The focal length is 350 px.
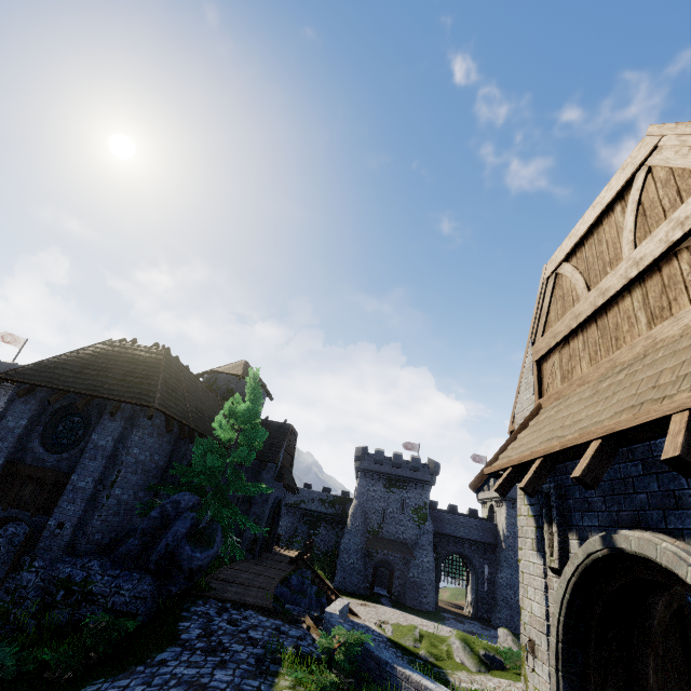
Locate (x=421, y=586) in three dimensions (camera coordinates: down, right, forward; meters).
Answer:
(29.07, 9.17, 41.62)

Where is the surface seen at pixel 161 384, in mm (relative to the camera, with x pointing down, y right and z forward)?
(1689, -7888, 14805)

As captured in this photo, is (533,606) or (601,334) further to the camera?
(533,606)

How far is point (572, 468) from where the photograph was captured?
539 centimetres

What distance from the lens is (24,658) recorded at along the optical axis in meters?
8.81

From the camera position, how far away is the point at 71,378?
1445 cm

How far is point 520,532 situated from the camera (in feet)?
21.6

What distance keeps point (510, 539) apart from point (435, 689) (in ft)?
147

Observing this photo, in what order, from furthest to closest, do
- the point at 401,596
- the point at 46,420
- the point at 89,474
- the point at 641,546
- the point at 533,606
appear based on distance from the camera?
1. the point at 401,596
2. the point at 46,420
3. the point at 89,474
4. the point at 533,606
5. the point at 641,546

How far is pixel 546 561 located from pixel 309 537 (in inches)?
1914

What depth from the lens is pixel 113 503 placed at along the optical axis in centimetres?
1283

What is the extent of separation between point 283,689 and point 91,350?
15.6 meters

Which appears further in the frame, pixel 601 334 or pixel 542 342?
pixel 542 342

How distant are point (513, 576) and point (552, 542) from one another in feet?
155

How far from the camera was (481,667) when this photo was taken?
16.6 meters

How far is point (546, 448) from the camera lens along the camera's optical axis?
15.2 feet

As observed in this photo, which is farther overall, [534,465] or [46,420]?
[46,420]

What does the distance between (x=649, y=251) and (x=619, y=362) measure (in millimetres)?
1477

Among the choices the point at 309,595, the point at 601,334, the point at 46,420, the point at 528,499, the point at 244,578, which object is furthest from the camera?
the point at 309,595

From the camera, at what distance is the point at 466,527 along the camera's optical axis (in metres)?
47.5

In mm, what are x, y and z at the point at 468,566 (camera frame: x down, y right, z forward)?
(31134, 17280, 48719)

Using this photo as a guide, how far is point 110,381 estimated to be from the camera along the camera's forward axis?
1447cm

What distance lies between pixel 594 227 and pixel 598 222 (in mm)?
100
